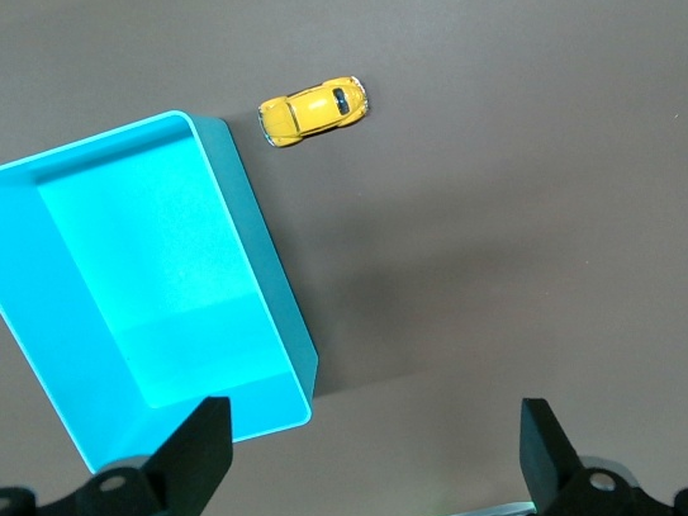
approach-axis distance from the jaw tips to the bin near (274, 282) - 33.8 centimetres.
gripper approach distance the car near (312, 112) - 32.5 centimetres.
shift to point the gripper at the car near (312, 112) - 8.4 centimetres to the left; 14.2 centimetres up.
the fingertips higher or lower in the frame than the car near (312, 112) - Lower.
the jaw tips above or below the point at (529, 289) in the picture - Below.
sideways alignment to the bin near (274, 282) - 12.9 centimetres to the left.
